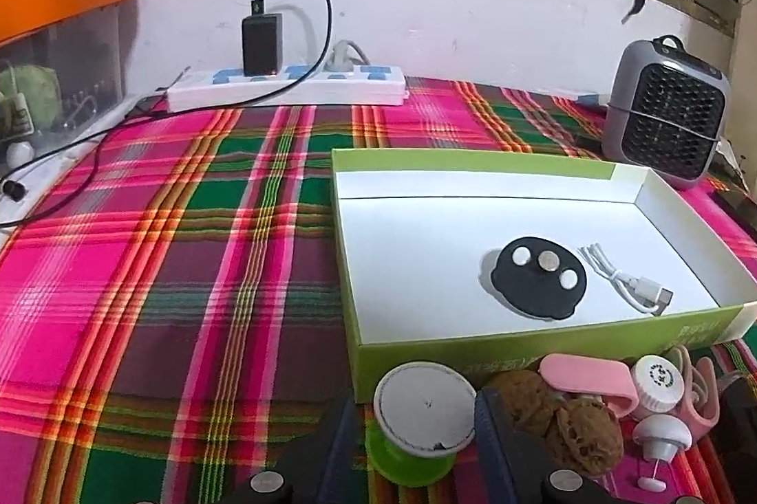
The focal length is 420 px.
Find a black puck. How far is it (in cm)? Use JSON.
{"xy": [537, 276], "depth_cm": 20.2}
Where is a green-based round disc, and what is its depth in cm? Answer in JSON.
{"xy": [424, 419], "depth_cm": 12.1}
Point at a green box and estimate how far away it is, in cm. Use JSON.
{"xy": [521, 353], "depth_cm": 15.4}
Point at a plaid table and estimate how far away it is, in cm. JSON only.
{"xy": [172, 307], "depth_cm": 18.3}
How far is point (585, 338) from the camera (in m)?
0.158
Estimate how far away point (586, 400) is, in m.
0.143
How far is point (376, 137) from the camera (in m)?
0.340
